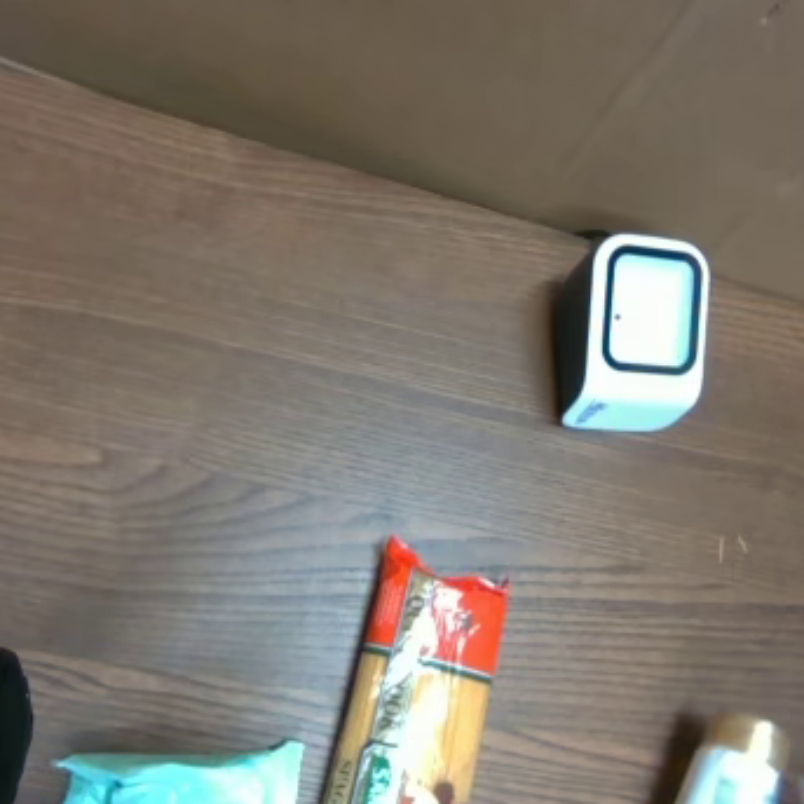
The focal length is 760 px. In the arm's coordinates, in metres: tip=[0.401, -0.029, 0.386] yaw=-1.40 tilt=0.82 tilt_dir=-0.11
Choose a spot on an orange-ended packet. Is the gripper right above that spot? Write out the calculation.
Orange-ended packet: pixel (397, 798)
Spot straight below the gripper: (233, 679)
Offset right in the picture ≈ 0.093 m
Offset up in the picture ≈ -0.064 m
Picture right, in the arm's axes = (cos(yaw), sin(yaw)) = (cos(-1.40), sin(-1.40)) = (0.170, -0.985)
Picture up, in the arm's axes = (-sin(yaw), cos(yaw)) = (0.985, 0.170)
Move = offset right × picture right + offset up × picture up = 0.093 × (0.170, -0.985) + (-0.064) × (0.985, 0.170) = (-0.047, -0.102) m
Goal = tip + move = (0.401, -0.029) + (-0.047, -0.102) = (0.354, -0.131) m
Distance to move = √((-0.047)² + (-0.102)²) = 0.112 m
Lined up (within 0.02 m)? 0.112 ≥ 0.02, so no
